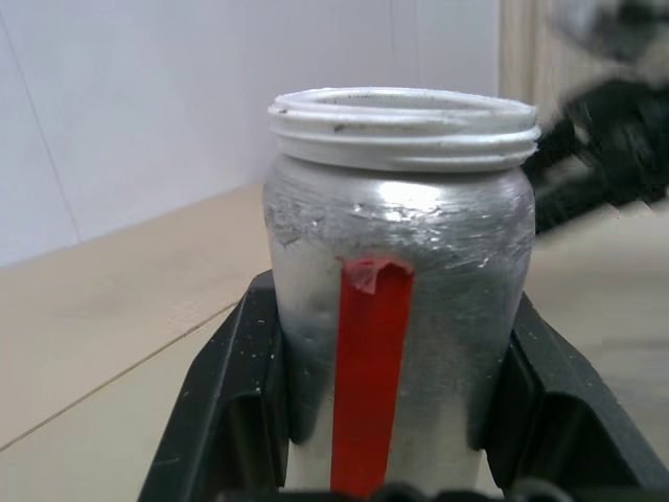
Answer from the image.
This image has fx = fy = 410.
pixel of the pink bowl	pink bowl not found
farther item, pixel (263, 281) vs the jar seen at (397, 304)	pixel (263, 281)
